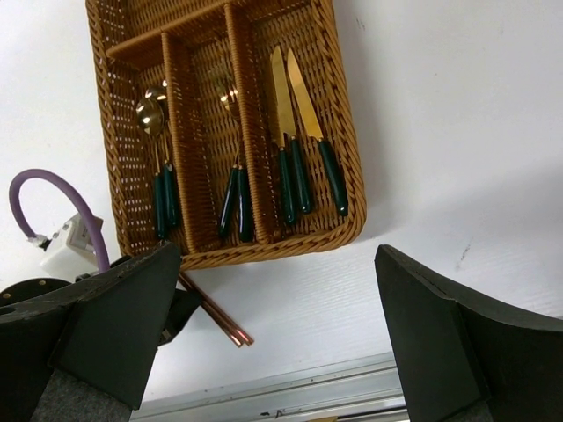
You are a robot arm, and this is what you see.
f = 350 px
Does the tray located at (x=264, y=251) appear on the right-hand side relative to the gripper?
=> no
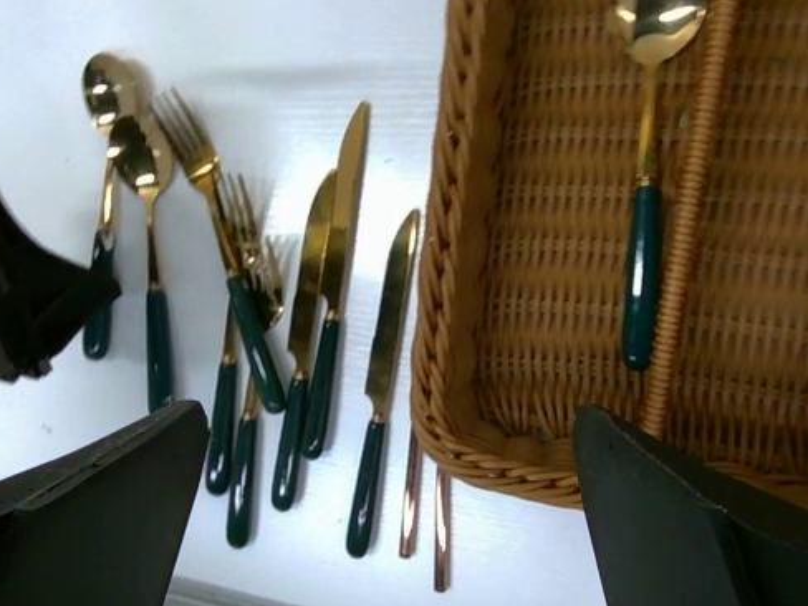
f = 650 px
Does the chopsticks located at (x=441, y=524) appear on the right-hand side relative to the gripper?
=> yes
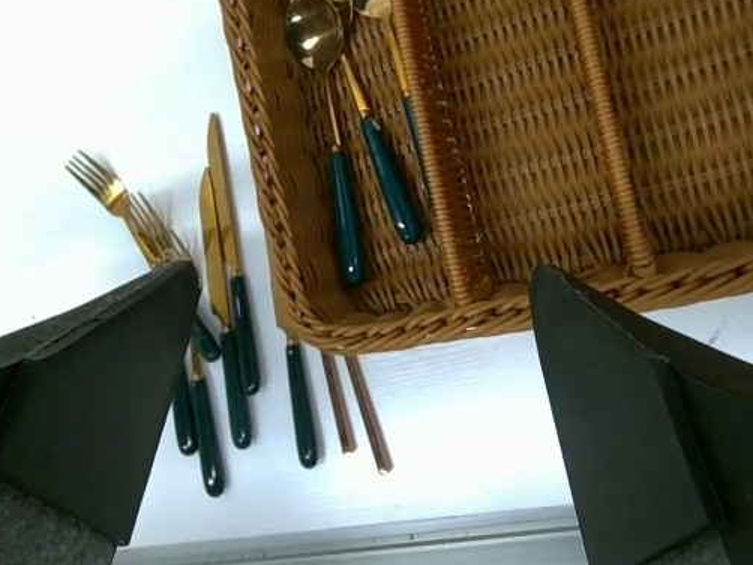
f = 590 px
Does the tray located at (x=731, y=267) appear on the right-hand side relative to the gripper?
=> yes
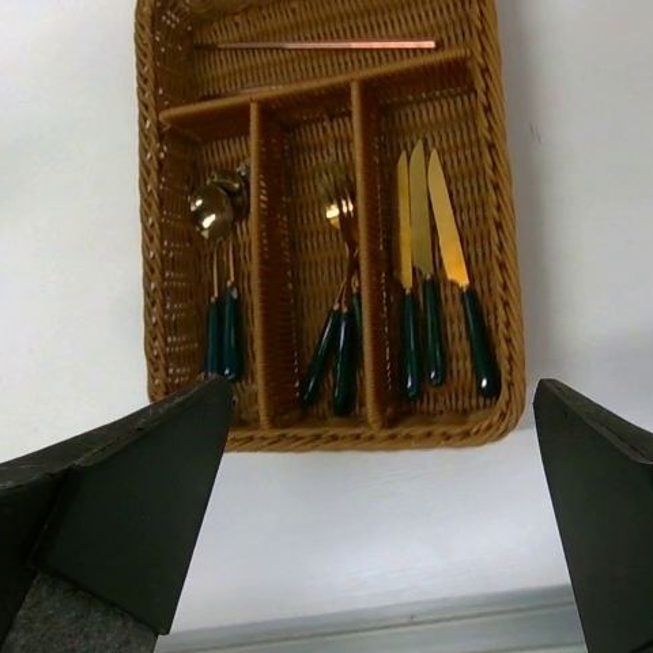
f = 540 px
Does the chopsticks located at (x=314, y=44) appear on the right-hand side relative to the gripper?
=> no
